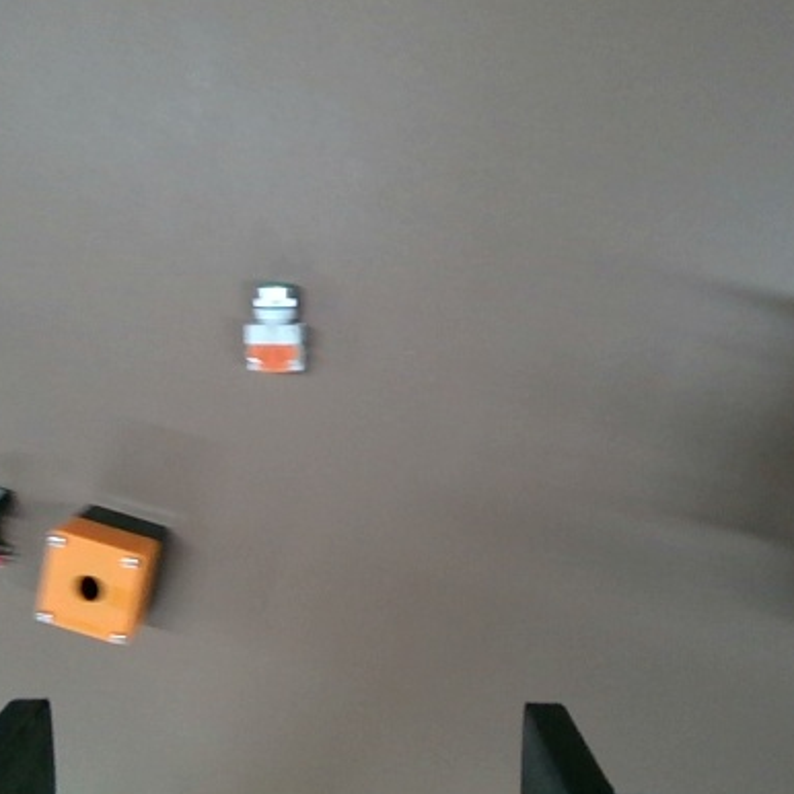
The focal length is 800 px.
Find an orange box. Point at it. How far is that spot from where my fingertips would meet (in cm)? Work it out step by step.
Where the fingertips would meet: pixel (287, 748), depth ≈ 16.4 cm
Orange box: pixel (105, 556), depth ≈ 58.7 cm
Forward = object depth - fingertip depth = 58.7 - 16.4 = 42.3 cm
Right of the fingertips ≈ -16.0 cm
Down from the fingertips ≈ 1.8 cm
Total distance = √(forward² + right² + down²) = √(42.3² + (-16.0)² + 1.8²) = 45.3 cm
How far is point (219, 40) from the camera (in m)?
0.55
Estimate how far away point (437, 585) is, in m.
0.63
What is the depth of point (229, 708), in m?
0.68
